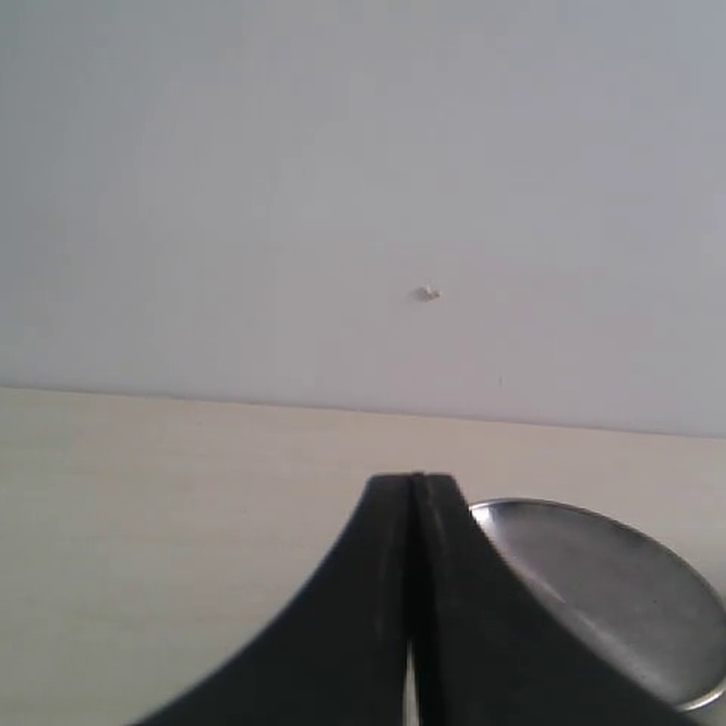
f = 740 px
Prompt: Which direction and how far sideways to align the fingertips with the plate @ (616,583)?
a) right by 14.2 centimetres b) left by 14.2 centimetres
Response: a

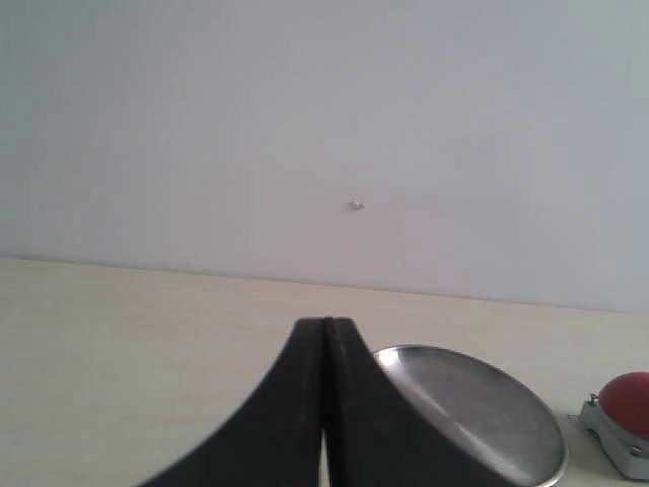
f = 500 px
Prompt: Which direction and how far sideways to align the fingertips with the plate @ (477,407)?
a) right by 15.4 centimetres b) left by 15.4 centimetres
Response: a

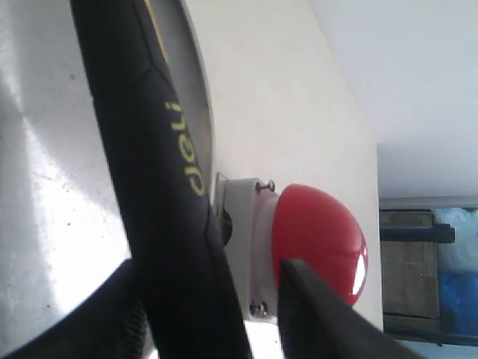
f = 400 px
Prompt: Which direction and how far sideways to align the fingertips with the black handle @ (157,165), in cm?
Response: Left by 1.4 centimetres

